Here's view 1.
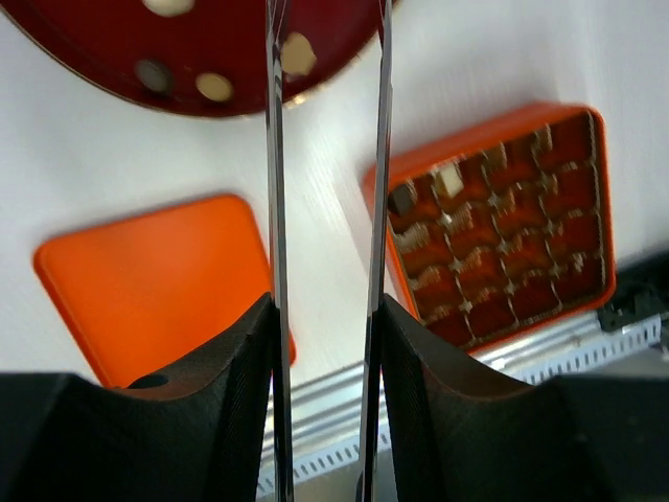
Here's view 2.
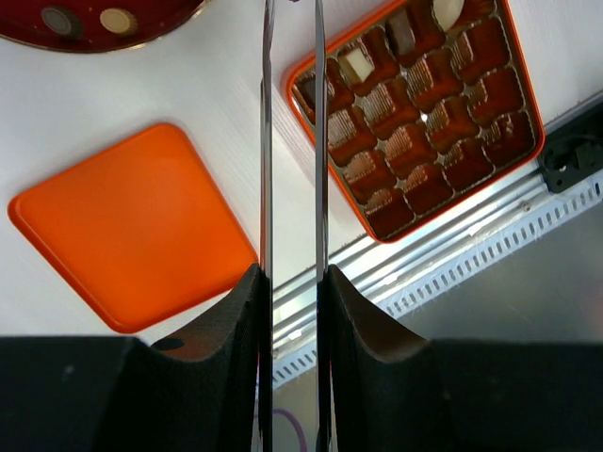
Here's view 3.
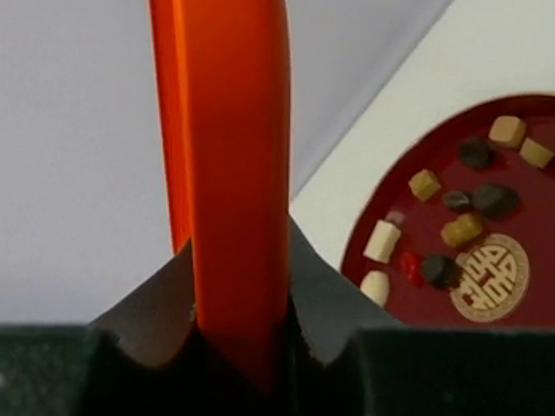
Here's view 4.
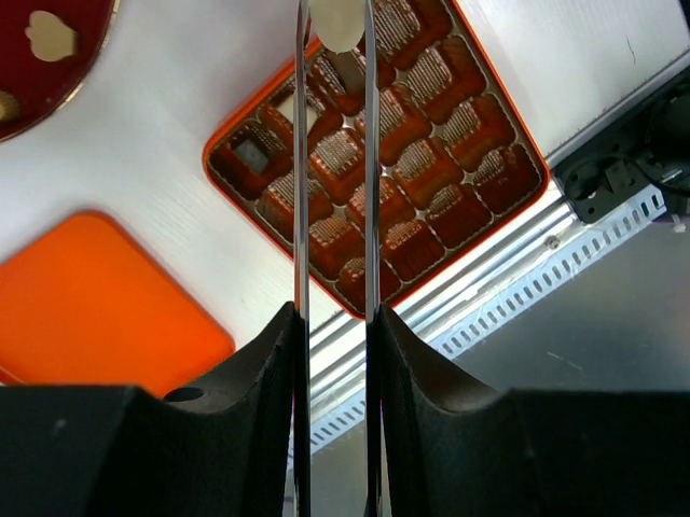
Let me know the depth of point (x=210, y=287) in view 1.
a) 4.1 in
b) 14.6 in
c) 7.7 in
b
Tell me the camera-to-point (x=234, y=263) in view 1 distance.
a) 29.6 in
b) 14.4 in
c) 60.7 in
b
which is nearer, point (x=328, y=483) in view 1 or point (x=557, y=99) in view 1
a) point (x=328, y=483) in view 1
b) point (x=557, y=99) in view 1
b
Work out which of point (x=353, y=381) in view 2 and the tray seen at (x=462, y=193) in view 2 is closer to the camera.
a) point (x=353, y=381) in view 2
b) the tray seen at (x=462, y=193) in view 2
a
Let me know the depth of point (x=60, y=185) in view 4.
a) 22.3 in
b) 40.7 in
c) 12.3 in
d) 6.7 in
c
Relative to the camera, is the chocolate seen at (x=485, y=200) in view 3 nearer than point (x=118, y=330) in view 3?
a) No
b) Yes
a
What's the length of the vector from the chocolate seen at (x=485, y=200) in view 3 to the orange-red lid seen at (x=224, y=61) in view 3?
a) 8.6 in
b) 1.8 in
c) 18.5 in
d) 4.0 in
c
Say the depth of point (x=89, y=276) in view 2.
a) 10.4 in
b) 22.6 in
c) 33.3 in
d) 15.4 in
d
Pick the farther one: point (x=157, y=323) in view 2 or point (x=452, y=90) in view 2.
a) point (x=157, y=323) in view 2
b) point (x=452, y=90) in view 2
a
